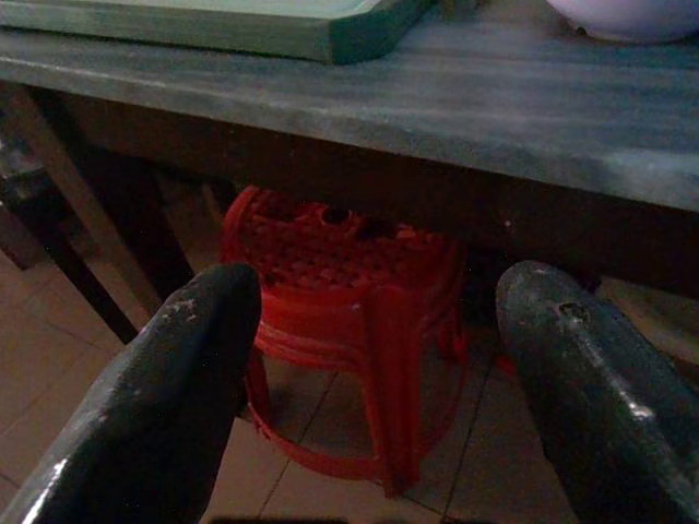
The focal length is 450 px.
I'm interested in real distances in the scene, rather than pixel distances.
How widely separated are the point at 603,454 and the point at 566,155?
0.509 feet

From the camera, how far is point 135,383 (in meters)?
0.060

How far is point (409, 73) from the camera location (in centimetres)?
25.1

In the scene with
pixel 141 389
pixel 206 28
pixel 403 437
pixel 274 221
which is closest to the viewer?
pixel 141 389

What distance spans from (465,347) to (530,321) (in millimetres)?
823

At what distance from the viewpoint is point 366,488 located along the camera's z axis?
0.748m

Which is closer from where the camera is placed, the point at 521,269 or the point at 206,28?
the point at 521,269

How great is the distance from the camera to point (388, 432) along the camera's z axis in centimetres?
62.1

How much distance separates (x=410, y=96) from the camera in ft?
0.766

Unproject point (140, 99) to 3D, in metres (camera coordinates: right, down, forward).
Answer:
(-0.145, -0.111, 0.300)

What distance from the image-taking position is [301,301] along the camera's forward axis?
0.470 m

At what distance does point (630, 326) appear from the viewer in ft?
0.234

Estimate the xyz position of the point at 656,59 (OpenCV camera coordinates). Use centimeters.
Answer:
(16.0, -10.8, 23.3)

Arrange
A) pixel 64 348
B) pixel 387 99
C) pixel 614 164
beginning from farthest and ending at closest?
pixel 64 348, pixel 387 99, pixel 614 164

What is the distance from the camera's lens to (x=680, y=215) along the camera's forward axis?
19.6 cm

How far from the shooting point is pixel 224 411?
0.077 m

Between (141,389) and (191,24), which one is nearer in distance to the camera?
(141,389)

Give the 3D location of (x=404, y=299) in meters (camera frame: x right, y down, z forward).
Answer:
(0.052, 0.037, 0.452)

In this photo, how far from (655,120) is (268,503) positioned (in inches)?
30.39

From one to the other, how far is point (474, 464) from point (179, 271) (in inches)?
22.77

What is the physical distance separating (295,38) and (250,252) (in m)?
0.265

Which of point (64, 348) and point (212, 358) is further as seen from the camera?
point (64, 348)
